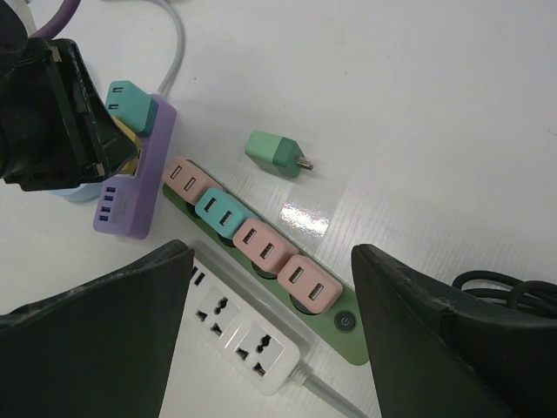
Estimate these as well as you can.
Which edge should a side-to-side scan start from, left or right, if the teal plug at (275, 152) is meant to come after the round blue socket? left
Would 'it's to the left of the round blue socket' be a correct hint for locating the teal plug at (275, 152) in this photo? no
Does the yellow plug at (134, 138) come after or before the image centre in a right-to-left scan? after
